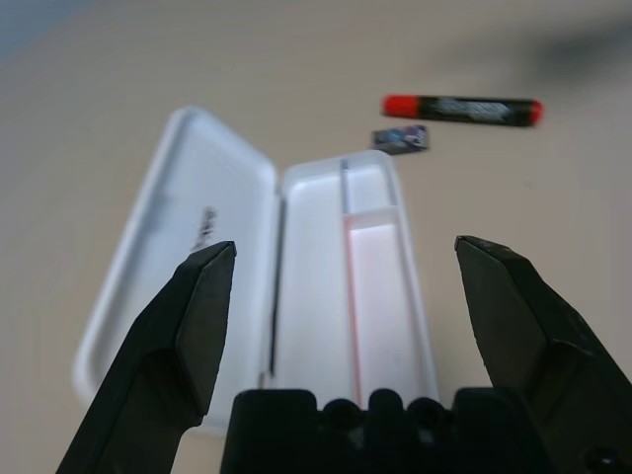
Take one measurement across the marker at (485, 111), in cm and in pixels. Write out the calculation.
Real size ~ 12.4 cm
Edge pixels: (382, 107), (542, 114)
Size in pixels = sqrt((542 - 382)**2 + (114 - 107)**2) = 160 px
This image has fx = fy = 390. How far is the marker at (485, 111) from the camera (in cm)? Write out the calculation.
Depth = focal length * real size / size in pixels = 390 * 12.4 / 160 = 30.2 cm
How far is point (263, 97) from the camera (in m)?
0.40
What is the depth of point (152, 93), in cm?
45.6
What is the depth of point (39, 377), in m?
0.24
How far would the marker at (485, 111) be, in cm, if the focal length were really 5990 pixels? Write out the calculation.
Depth = focal length * real size / size in pixels = 5990 * 12.4 / 160 = 464.2 cm
